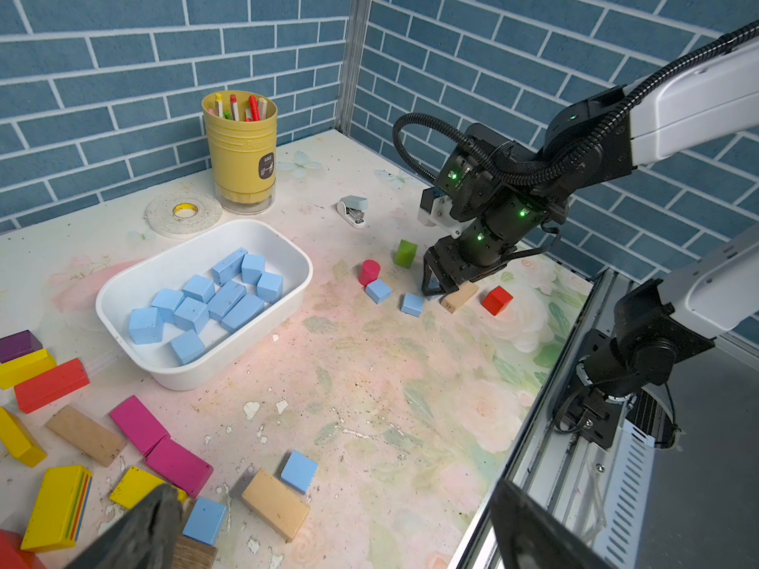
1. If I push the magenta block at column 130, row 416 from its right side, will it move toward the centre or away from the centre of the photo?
away from the centre
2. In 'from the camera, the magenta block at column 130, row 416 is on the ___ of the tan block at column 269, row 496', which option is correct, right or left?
left
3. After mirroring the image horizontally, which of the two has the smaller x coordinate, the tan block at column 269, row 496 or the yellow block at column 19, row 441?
the tan block
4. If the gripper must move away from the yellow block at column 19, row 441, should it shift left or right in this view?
right
